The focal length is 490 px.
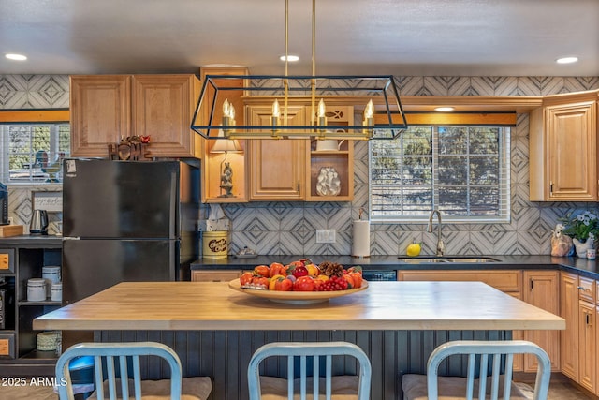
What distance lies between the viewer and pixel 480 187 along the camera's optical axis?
455 cm

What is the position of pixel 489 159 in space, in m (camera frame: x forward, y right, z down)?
(4.55, 1.77, -0.37)

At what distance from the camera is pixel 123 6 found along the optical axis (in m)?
2.88

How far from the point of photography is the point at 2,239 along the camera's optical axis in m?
3.92

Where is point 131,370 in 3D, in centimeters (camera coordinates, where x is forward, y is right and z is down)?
(226, -78, 79)

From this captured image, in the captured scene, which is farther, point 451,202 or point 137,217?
point 451,202

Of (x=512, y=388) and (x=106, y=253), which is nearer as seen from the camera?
(x=512, y=388)

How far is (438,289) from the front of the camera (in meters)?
2.56

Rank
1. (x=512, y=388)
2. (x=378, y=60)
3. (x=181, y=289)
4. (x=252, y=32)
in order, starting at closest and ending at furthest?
(x=512, y=388)
(x=181, y=289)
(x=252, y=32)
(x=378, y=60)

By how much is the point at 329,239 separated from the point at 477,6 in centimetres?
227

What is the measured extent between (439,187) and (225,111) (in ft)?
9.39

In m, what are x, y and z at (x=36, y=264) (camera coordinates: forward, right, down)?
(4.16, -2.23, 0.55)

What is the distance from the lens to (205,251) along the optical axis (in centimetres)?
420

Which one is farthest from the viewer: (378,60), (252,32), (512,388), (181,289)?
(378,60)

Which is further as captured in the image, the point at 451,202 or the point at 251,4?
the point at 451,202

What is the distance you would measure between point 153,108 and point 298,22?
1.48 metres

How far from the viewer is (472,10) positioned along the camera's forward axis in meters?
2.93

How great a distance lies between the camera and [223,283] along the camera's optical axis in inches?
112

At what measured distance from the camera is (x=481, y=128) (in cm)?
454

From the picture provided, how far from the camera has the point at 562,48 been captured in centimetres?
365

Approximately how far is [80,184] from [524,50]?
3496 mm

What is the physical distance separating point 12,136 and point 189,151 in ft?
6.41

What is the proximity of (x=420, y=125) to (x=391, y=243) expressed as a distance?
3.62ft
